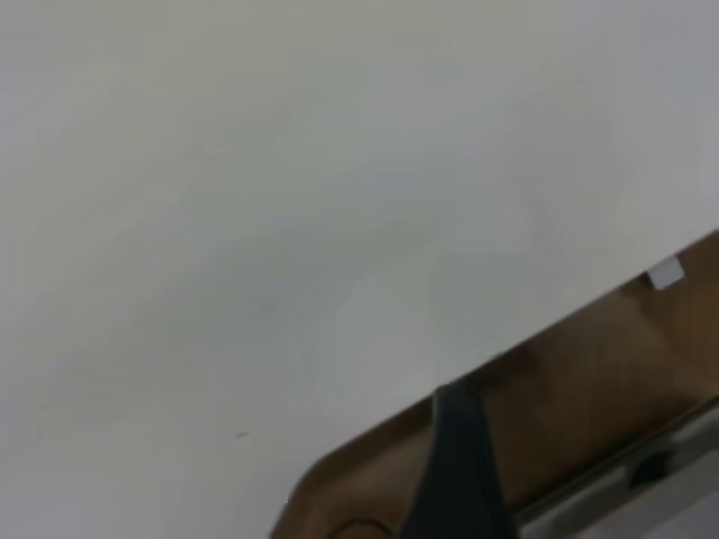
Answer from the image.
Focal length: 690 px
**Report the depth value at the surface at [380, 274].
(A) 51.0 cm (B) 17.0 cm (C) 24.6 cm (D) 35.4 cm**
D

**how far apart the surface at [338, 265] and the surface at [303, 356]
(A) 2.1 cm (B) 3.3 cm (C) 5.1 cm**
C

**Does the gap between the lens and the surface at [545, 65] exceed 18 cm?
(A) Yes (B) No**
A

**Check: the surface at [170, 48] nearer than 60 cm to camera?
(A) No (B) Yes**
B

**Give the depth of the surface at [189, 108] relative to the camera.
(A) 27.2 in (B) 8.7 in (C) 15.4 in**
C

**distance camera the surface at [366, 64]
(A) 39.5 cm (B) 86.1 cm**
A

